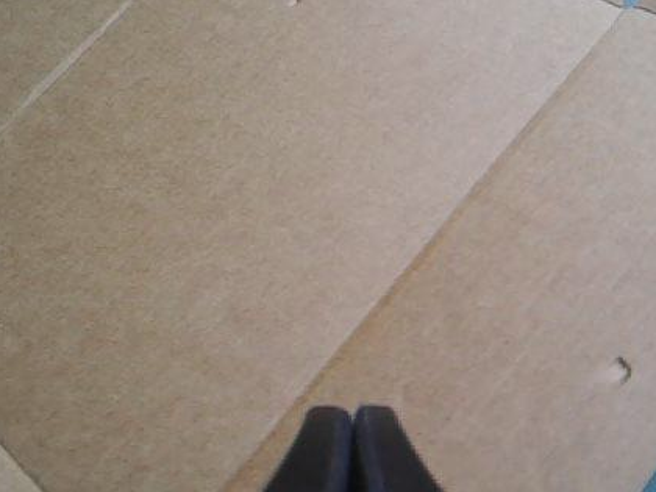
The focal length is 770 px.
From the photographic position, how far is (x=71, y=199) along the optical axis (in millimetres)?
335

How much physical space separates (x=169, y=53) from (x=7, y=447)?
0.637ft

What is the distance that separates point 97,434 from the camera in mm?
276

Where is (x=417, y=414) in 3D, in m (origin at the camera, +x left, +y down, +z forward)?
(-0.031, 0.058, 0.264)

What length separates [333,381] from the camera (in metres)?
0.276

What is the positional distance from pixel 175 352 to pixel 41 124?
140mm

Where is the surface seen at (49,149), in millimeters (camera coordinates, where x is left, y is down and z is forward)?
(125, -43, 351)

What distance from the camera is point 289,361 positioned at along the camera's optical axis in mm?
282

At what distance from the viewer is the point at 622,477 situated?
246 mm

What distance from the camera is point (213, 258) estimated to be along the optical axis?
31.0 centimetres

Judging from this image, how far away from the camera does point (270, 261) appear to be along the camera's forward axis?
306mm

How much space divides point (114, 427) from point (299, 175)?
124 millimetres

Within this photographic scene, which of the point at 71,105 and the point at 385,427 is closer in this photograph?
the point at 385,427

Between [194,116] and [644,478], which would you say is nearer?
[644,478]

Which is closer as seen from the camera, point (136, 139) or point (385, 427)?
point (385, 427)

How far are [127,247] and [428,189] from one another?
12.5 centimetres

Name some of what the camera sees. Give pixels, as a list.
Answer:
- small nick [617,374]

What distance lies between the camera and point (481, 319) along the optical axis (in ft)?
0.912
